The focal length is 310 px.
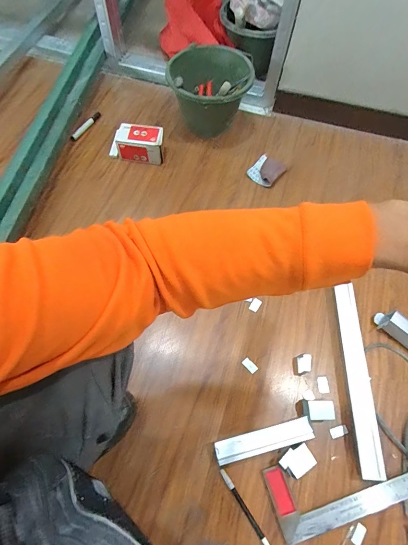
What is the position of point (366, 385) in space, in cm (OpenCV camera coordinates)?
(34.0, 23.8, 64.3)

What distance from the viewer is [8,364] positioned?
7.37 inches

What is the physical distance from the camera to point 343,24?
0.966 metres

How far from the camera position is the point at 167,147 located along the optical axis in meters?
0.963

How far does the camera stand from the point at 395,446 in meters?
0.611

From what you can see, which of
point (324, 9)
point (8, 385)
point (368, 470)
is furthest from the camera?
point (324, 9)

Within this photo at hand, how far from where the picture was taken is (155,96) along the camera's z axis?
1.074 metres

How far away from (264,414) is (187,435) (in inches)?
6.49

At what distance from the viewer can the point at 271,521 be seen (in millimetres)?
568

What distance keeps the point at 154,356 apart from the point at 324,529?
17.91 inches

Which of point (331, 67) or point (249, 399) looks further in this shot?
point (331, 67)

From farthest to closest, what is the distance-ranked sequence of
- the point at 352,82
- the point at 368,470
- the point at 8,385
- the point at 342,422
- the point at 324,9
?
1. the point at 352,82
2. the point at 324,9
3. the point at 342,422
4. the point at 368,470
5. the point at 8,385

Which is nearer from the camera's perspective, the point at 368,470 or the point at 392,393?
the point at 368,470

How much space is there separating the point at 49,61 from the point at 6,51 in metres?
0.130

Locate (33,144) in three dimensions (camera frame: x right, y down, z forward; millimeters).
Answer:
(-471, -352, 847)

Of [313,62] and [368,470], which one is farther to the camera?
[313,62]

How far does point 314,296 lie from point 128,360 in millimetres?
560

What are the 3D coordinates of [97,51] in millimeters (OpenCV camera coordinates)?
(-393, -811, 1135)

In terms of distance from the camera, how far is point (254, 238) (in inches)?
10.04

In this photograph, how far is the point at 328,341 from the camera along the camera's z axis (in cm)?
71.6

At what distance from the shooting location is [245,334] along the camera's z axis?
2.366 feet

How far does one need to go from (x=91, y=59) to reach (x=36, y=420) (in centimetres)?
126.3

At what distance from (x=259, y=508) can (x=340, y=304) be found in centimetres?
44.7
